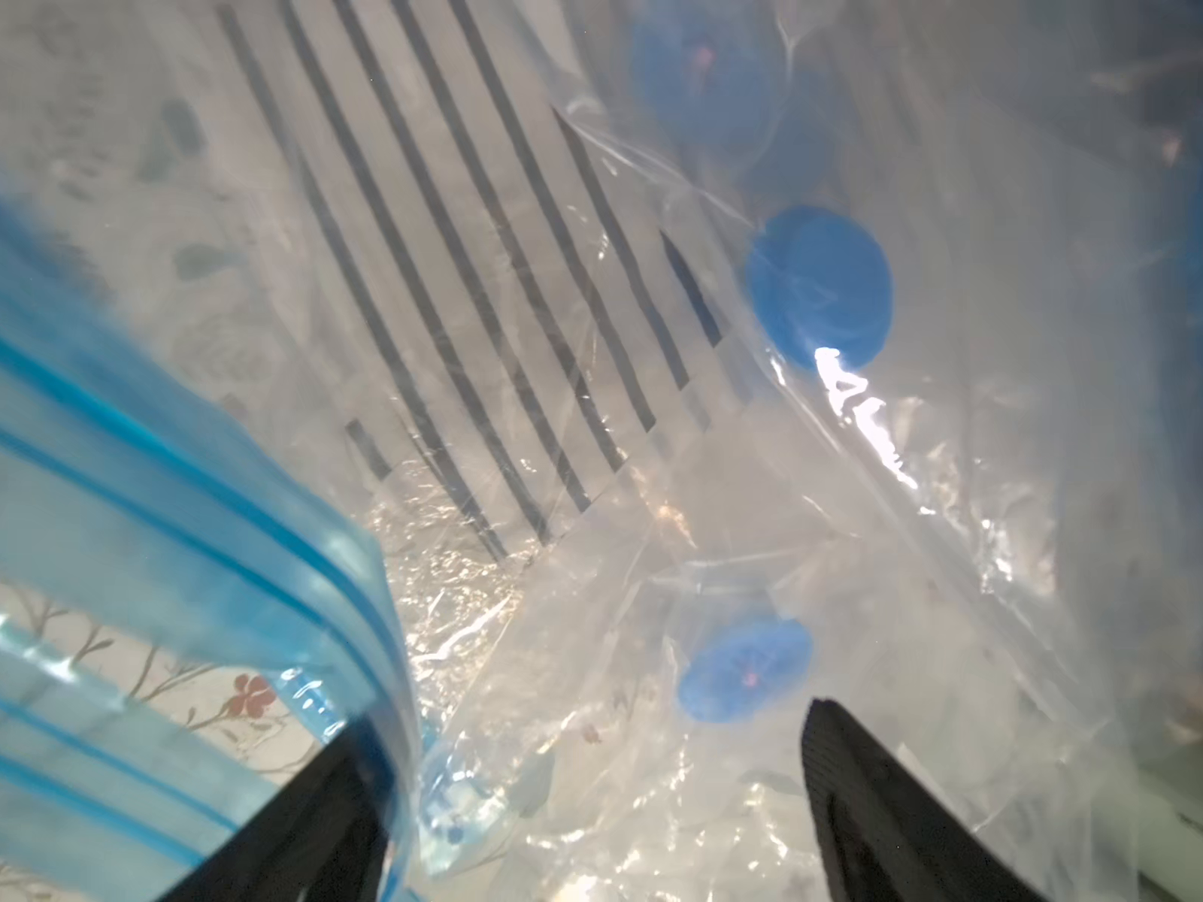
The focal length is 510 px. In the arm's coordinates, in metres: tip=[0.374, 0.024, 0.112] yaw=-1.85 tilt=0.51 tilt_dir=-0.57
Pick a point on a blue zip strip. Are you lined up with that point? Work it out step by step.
Blue zip strip: at (49, 787)
Where the gripper would land: (573, 590)
Gap right in the image ≈ -0.176 m
Gap up in the image ≈ -0.057 m
Image right, in the arm's axes = (cos(yaw), sin(yaw)) = (cos(-1.85), sin(-1.85)) = (-0.276, -0.961)
Image up, in the arm's axes = (-sin(yaw), cos(yaw)) = (0.961, -0.276)
Move = gap right · image right + gap up · image up = -0.176 · (-0.276, -0.961) + (-0.057) · (0.961, -0.276) = (-0.006, 0.185) m
Goal = tip + move = (0.374, 0.024) + (-0.006, 0.185) = (0.368, 0.209) m
Length of the move = √((-0.006)² + 0.185²) = 0.185 m
Lined up (within 0.02 m)? 0.185 ≥ 0.02, so no
